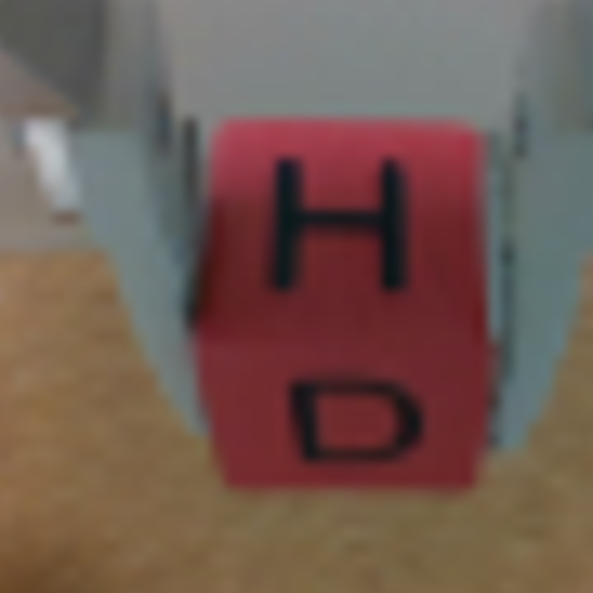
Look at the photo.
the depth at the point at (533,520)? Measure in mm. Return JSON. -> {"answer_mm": 448}
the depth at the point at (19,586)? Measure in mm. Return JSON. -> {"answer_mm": 459}
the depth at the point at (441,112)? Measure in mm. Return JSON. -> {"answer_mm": 501}
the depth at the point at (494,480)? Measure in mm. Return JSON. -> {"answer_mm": 459}
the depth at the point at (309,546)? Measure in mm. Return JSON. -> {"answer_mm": 453}
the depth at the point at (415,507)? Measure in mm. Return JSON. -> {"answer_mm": 456}
